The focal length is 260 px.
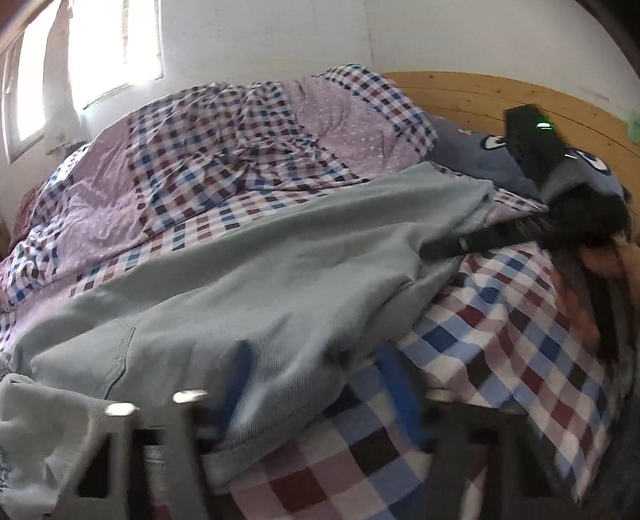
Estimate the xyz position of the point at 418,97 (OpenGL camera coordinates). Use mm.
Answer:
(493, 820, -1022)

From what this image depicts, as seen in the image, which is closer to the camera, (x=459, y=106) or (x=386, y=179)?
(x=386, y=179)

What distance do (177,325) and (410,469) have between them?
21.2 centimetres

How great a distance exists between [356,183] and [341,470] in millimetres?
576

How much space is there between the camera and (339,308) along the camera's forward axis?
7.70 inches

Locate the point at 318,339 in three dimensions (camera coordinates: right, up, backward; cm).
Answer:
(-0.1, -5.3, -16.7)

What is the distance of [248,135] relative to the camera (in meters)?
0.689

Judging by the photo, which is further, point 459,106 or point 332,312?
point 459,106

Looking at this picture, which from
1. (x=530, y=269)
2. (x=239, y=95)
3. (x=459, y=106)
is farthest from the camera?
(x=459, y=106)

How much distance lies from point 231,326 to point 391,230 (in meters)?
0.249

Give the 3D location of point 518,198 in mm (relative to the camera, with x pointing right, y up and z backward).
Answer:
(533, 178, -519)

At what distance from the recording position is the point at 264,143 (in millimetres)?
663

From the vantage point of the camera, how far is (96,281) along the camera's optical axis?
328 millimetres

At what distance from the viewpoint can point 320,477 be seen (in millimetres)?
107

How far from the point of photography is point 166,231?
451 millimetres

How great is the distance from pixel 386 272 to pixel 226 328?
0.503ft

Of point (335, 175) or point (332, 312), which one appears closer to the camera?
point (332, 312)

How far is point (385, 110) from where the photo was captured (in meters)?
0.673

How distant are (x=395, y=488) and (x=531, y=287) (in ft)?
0.895

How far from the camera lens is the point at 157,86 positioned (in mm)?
782

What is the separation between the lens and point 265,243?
30.5 centimetres

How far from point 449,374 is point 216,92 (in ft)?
3.179

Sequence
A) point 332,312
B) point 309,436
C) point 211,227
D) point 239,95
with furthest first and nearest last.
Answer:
point 239,95 → point 211,227 → point 332,312 → point 309,436
